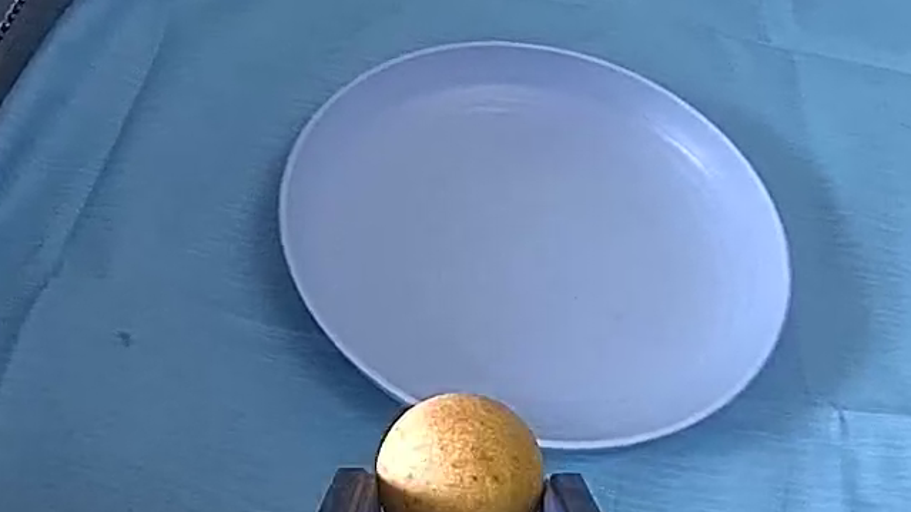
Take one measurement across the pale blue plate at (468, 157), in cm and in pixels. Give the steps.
Physical size ≈ 19.4 cm
Opposite edges: (286, 164), (786, 318)
Size in pixels = √((786 − 286)² + (318 − 164)²) = 523 px
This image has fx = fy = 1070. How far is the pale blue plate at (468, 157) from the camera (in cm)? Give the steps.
Depth = focal length × physical size / size in pixels = 1070 × 19.4 / 523 = 39.7 cm
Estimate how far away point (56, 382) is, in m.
0.346
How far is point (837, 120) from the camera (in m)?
0.487
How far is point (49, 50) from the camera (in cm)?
42.3
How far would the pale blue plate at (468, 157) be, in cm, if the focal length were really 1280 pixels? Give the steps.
Depth = focal length × physical size / size in pixels = 1280 × 19.4 / 523 = 47.5 cm
